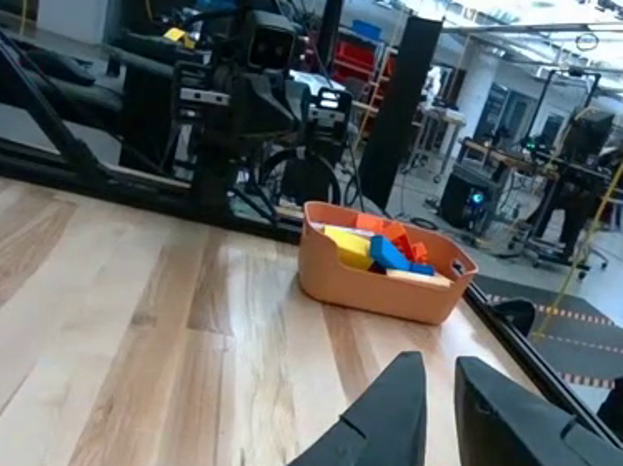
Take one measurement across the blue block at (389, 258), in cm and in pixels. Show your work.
Real size ~ 4.7 cm
Endpoints: (372, 241), (401, 270)
Apparent size = sqrt((401 - 372)**2 + (270 - 241)**2) = 41 px
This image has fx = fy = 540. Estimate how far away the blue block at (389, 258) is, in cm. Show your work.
Depth = focal length * real size / apparent size = 540 * 4.7 / 41 = 61.9 cm
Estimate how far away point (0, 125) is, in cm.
80.2
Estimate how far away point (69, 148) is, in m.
0.651
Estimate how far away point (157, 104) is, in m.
0.967
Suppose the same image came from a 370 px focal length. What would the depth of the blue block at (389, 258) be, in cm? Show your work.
Depth = focal length * real size / apparent size = 370 * 4.7 / 41 = 42.4 cm
